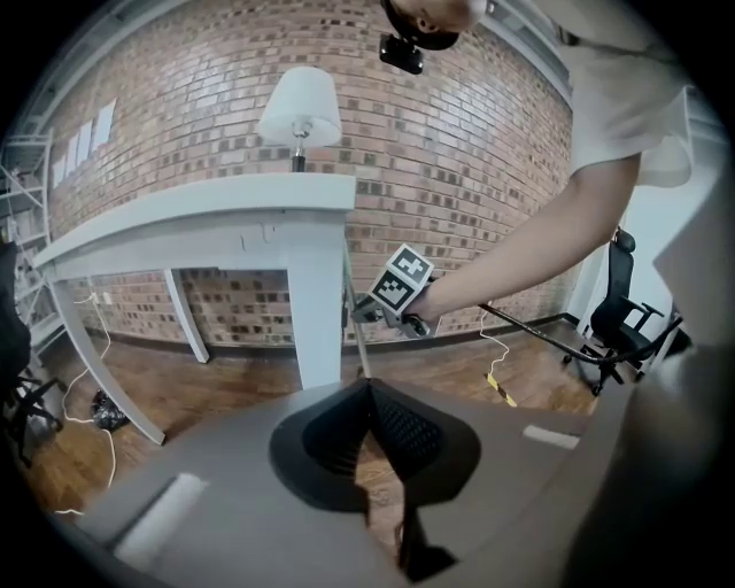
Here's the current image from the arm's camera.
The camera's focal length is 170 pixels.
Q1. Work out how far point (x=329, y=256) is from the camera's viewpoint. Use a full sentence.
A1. The distance from the camera to point (x=329, y=256) is 150 mm.

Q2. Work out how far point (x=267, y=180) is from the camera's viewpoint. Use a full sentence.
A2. Measured from the camera, point (x=267, y=180) is 95 mm away.

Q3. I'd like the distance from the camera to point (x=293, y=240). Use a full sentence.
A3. The camera's distance to point (x=293, y=240) comes out to 138 mm.

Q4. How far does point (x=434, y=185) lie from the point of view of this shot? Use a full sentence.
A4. Along the camera's viewing axis, point (x=434, y=185) is 677 mm out.

